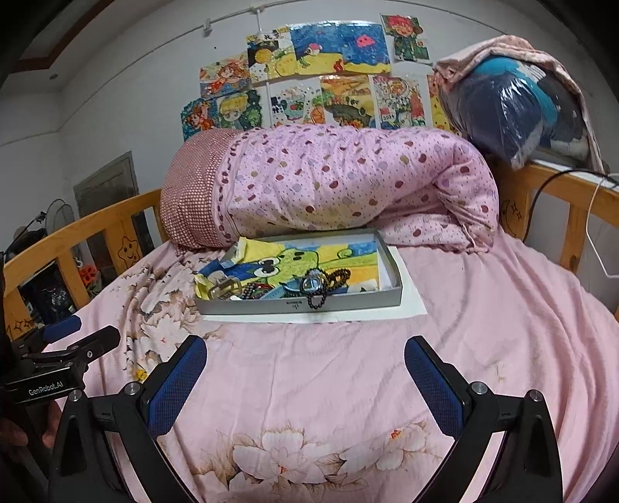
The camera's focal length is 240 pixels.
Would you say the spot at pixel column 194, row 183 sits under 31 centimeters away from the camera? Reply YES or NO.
NO

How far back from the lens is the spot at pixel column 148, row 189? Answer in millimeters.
approx. 1269 millimeters

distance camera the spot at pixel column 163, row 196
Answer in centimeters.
approx. 62.1 centimeters

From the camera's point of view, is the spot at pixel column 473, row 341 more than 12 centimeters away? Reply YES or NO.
YES

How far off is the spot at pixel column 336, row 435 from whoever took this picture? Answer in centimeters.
approx. 18.3 centimeters

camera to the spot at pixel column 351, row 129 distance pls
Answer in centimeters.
approx. 57.2 centimeters

